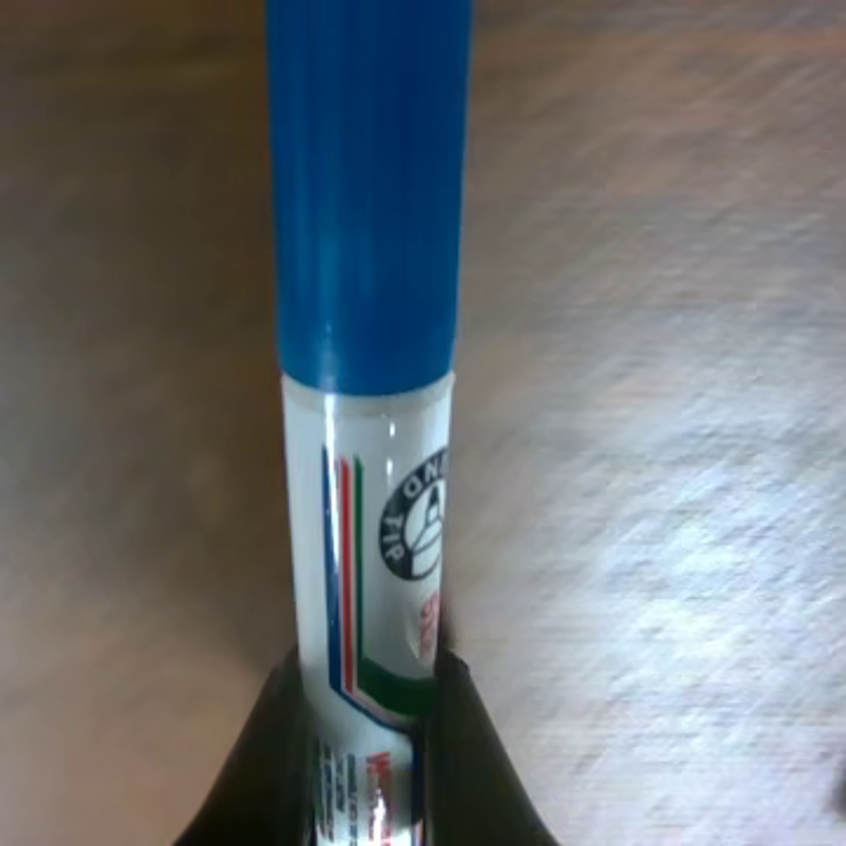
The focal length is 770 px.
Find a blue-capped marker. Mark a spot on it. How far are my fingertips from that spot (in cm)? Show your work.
Where the fingertips would meet: pixel (372, 700), depth ~ 9.5 cm
Blue-capped marker: pixel (367, 57), depth ~ 5.4 cm
Forward = object depth - fingertip depth = 5.4 - 9.5 = -4.1 cm
Right of the fingertips ~ 0.0 cm
Down from the fingertips ~ -6.1 cm
Straight-line distance = sqrt(forward**2 + right**2 + down**2) = sqrt((-4.1)**2 + 0.0**2 + (-6.1)**2) = 7.3 cm
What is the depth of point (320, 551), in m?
0.072
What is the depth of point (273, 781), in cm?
6.4
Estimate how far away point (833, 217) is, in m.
0.069
